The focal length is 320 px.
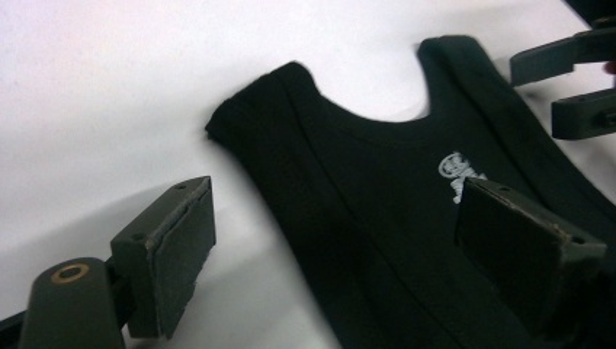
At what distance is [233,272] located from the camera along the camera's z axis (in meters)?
0.104

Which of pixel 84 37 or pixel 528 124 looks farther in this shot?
pixel 528 124

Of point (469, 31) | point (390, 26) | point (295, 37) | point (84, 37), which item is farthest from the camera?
point (469, 31)

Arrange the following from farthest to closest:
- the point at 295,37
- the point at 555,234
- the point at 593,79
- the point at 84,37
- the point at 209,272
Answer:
the point at 593,79 → the point at 295,37 → the point at 84,37 → the point at 209,272 → the point at 555,234

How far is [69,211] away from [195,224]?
0.156 feet

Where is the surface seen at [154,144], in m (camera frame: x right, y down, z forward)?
(-0.055, -0.011, 0.114)

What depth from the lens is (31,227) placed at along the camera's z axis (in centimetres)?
8.9

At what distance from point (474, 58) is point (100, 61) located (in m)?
0.223

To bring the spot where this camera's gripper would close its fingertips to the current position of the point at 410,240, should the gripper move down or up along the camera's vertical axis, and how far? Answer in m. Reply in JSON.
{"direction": "down", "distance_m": 0.022}

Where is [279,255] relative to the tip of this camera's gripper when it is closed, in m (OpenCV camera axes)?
(-0.020, 0.023, 0.000)

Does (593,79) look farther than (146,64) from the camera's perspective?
Yes

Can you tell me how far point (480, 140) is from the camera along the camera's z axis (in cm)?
18.8

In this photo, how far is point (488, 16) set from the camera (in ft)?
0.940

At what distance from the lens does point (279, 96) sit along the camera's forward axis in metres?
0.142

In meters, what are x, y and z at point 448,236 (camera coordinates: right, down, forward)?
(0.065, 0.029, 0.144)

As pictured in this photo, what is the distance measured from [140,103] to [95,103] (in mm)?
15

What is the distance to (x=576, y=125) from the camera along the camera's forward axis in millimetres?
168

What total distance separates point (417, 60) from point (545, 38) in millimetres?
212

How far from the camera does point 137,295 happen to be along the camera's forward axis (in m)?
0.061

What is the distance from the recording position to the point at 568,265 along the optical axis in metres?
0.062

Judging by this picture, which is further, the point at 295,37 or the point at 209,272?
the point at 295,37

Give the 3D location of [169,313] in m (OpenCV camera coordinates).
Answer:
(-0.029, 0.030, 0.066)

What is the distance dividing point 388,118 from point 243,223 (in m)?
0.099

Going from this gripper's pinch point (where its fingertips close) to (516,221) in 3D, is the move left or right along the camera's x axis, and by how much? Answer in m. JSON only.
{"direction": "right", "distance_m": 0.040}

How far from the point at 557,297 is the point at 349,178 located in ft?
0.274

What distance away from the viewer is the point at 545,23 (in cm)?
33.9

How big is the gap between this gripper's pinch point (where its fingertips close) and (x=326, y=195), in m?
0.016
